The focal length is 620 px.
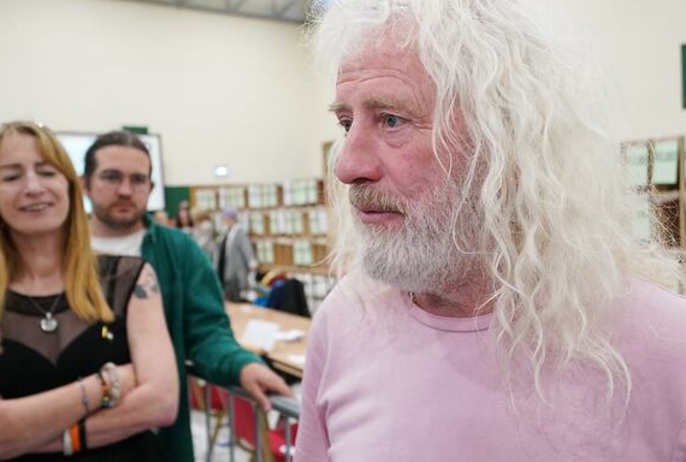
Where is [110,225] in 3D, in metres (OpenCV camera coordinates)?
(-0.85, -0.02, 2.27)

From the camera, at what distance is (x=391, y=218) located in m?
0.93

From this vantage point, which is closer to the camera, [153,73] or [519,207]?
[519,207]

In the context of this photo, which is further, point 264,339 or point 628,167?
point 264,339

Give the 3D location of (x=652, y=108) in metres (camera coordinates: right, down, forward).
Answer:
(4.14, -1.63, 8.36)

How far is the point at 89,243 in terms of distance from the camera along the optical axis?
5.64 feet

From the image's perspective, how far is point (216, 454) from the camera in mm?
4301

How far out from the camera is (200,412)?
5040mm

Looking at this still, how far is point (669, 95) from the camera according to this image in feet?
26.8

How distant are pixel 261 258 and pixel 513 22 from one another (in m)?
9.62

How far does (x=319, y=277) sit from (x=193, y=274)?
312 inches

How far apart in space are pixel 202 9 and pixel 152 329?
41.0 ft

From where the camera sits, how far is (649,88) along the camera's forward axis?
330 inches

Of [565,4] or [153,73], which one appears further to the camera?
[153,73]

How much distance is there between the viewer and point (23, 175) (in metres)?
1.66

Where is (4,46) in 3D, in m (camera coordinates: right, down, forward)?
(-5.91, -3.22, 10.91)

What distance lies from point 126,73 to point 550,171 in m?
12.5

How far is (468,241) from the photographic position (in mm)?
929

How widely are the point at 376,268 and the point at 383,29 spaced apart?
0.36m

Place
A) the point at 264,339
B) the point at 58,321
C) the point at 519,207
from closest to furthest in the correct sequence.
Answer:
the point at 519,207 < the point at 58,321 < the point at 264,339

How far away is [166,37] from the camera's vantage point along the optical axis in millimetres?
12606

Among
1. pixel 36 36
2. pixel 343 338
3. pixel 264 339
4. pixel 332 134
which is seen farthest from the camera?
pixel 332 134

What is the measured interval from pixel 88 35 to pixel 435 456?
12597 mm
